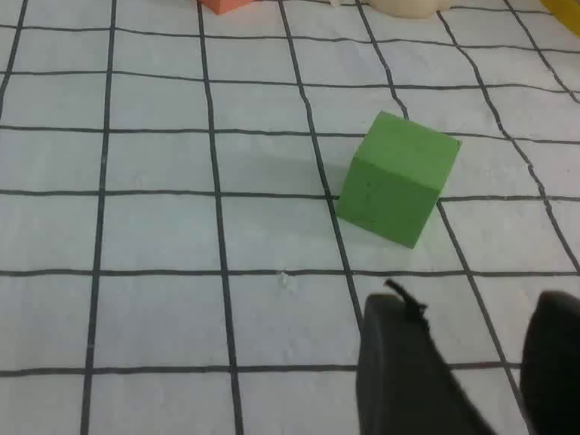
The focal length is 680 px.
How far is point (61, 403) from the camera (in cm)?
22.0
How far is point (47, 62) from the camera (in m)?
0.35
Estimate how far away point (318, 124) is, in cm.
33.0
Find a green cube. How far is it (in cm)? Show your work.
Location: (404, 157)
Endpoints: (371, 232), (419, 125)
Span in the image = √((419 − 371)² + (232 − 125)²) = 117 px
Real span ≈ 4.7 cm
Distance = focal length × real span ÷ span in the image = 680 × 4.7 ÷ 117 = 27.3 cm
